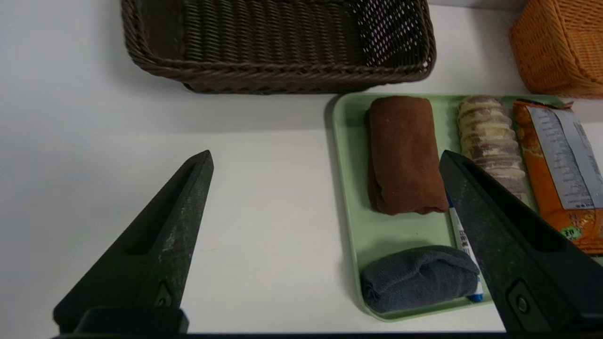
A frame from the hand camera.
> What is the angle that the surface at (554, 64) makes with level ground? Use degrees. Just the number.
67
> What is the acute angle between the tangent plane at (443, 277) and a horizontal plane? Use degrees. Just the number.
6
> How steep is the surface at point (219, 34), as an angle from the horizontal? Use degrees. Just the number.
2
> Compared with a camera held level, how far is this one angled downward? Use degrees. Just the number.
70
